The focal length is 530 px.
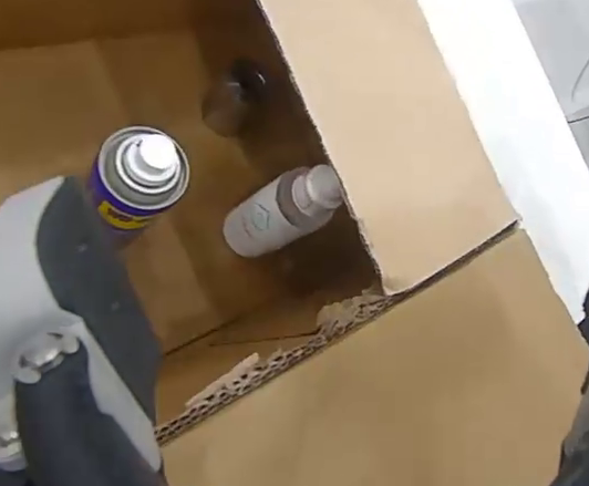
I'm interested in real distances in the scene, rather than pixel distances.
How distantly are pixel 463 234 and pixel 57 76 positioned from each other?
0.278 m

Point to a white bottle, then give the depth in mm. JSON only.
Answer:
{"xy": [274, 214], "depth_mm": 316}

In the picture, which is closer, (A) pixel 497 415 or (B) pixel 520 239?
(A) pixel 497 415

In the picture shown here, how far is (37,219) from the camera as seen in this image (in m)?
0.098

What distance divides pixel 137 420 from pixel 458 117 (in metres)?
0.270

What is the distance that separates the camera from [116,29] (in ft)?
1.204

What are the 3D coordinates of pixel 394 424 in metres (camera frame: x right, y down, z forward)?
(0.043, 0.078, 0.231)

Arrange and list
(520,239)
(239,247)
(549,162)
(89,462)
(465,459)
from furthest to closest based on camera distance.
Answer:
(549,162), (239,247), (520,239), (465,459), (89,462)

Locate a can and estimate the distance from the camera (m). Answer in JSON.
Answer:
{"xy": [137, 177], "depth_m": 0.261}

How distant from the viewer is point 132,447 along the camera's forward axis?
8.1cm

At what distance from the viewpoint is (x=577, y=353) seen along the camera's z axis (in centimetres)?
29.2

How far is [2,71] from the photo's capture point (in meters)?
0.337

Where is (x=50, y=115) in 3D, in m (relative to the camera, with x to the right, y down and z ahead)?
(-0.156, -0.082, 0.347)

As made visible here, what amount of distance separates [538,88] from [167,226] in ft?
1.756

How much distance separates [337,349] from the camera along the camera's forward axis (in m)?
0.228

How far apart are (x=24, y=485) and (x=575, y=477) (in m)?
0.080

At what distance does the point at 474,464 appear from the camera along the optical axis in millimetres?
241

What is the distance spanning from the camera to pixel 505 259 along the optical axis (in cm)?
29.2

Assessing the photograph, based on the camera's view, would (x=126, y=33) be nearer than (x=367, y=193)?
No
